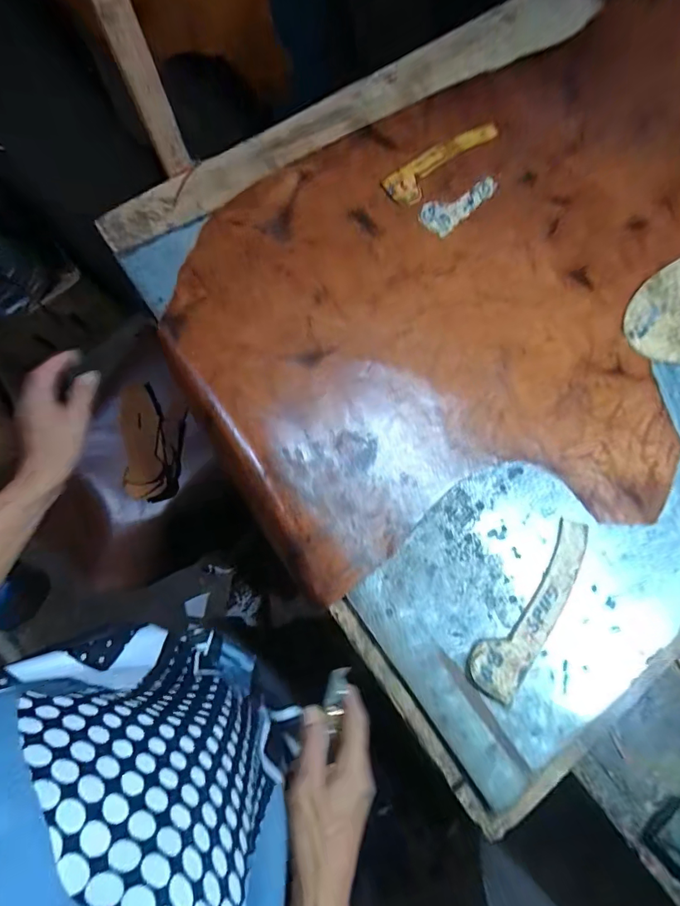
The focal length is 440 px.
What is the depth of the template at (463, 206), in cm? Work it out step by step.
Endpoints: (428, 230), (490, 176)
Actual size: about 11.7 cm
Size in the image = sqrt((490 - 428)^2 + (230 - 176)^2) = 82 px
Depth = focal length * actual size / size in the image = 440 * 11.7 / 82 = 62.8 cm
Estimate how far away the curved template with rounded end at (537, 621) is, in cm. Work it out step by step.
Endpoints: (581, 523), (481, 694)
Actual size: about 21.4 cm
Size in the image = sqrt((581 - 481)^2 + (694 - 523)^2) = 198 px
Depth = focal length * actual size / size in the image = 440 * 21.4 / 198 = 47.6 cm
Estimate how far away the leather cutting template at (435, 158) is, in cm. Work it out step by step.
Endpoints: (390, 197), (496, 126)
Actual size: about 18.6 cm
Size in the image = sqrt((496 - 390)^2 + (197 - 126)^2) = 128 px
Depth = focal length * actual size / size in the image = 440 * 18.6 / 128 = 63.9 cm
